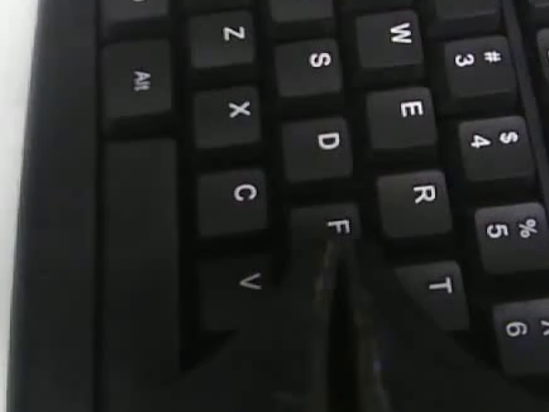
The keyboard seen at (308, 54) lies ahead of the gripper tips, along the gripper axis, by 3.9 centimetres.
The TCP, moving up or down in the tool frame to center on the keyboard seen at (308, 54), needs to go 4.3 centimetres up.
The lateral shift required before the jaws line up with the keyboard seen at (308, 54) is 0.7 centimetres to the left.
